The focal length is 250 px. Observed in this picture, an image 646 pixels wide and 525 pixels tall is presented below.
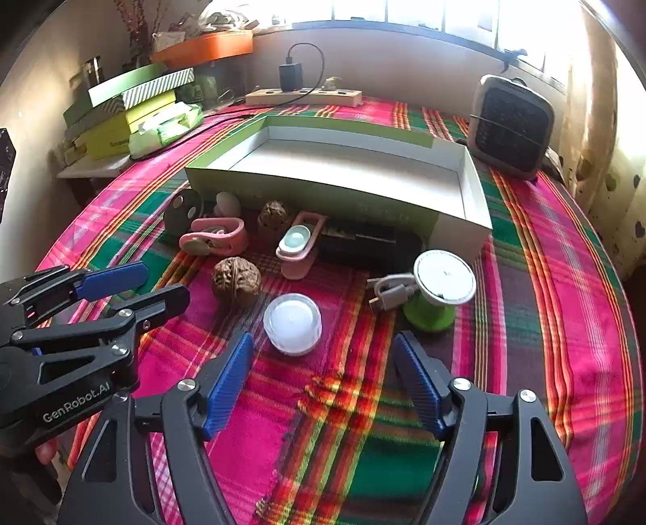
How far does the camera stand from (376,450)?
8.7 centimetres

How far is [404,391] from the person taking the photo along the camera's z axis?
0.105 m

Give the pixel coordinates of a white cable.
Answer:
[395, 295]

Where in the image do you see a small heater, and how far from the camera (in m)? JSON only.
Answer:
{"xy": [511, 125], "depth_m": 0.204}

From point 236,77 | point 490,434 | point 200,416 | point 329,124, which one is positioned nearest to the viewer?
point 200,416

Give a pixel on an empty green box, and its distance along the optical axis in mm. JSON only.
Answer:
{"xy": [315, 190], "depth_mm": 155}

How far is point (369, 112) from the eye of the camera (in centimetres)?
39.0

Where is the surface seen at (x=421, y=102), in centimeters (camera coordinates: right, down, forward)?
(24.7, -41.4, 47.2)

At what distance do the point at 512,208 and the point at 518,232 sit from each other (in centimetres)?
4.3

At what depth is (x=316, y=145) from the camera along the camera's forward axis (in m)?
0.268

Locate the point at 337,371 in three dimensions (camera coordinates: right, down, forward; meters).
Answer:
(0.008, 0.049, 0.113)

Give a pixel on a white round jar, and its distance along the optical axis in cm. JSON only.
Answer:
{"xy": [293, 323], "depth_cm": 11.2}

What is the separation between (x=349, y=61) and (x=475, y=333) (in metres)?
0.655

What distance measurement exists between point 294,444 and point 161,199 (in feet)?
0.840

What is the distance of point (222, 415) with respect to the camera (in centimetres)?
7.1

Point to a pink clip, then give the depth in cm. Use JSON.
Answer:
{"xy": [214, 240], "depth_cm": 15.1}

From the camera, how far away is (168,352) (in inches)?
4.60

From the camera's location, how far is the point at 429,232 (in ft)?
0.486

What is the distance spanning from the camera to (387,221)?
0.153 meters

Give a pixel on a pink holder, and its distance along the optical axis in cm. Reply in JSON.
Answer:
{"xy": [296, 268], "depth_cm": 14.7}

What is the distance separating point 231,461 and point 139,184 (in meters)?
0.326

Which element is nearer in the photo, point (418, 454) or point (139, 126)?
point (418, 454)

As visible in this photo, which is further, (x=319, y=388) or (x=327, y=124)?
(x=327, y=124)
